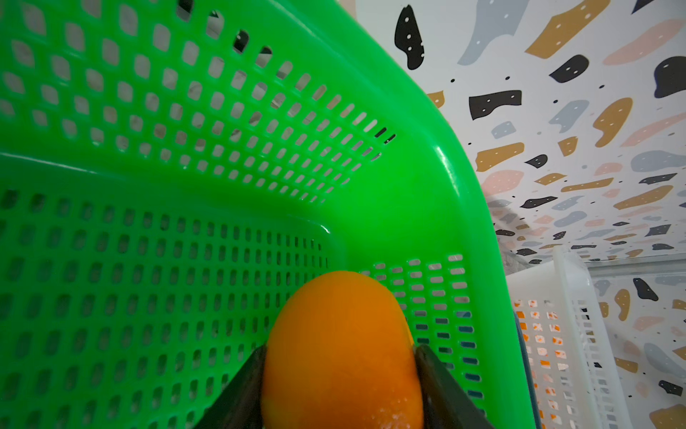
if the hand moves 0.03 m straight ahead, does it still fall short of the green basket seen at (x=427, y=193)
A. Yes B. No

A

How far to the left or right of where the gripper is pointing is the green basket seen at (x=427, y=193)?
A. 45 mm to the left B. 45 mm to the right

B

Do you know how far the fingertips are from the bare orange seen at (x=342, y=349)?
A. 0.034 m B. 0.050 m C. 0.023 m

C

